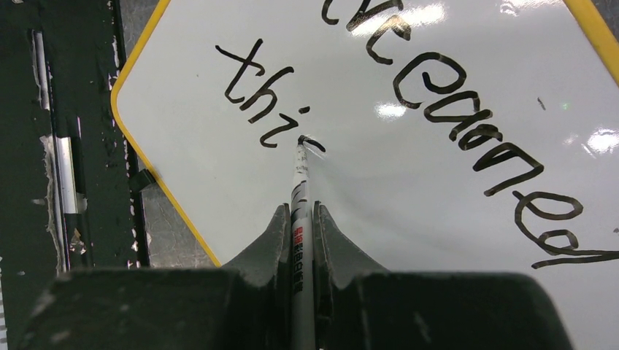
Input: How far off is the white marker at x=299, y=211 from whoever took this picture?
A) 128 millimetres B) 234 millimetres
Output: A
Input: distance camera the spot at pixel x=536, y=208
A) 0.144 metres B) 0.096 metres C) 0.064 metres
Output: A
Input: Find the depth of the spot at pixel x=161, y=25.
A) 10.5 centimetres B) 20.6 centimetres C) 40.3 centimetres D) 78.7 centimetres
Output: B
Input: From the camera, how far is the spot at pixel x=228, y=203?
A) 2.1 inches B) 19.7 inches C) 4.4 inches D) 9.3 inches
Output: D
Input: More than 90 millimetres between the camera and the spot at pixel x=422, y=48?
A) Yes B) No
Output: A
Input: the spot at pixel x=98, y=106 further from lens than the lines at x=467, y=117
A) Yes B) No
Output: A
